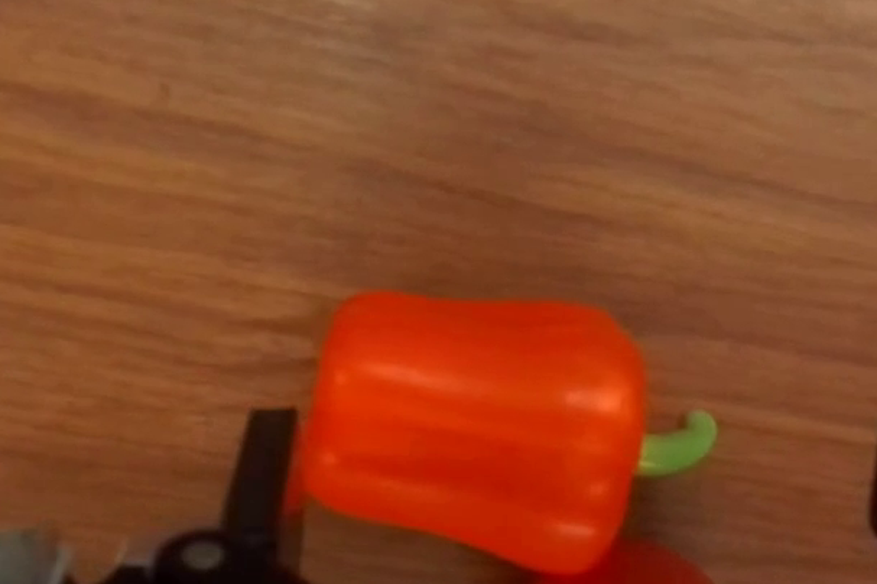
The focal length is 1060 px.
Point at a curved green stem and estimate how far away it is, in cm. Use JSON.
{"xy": [675, 450], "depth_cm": 18.5}
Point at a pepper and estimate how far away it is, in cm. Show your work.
Pixel: (477, 443)
Edge pixels: (319, 366), (666, 469)
Size in pixels = √((666 - 319)² + (469 - 366)²) = 362 px
Real size ≈ 6.3 cm
Depth = focal length · real size / size in pixels = 1060 · 6.3 / 362 = 18.4 cm
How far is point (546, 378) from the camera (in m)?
0.173
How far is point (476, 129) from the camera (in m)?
0.206
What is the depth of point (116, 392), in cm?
20.9
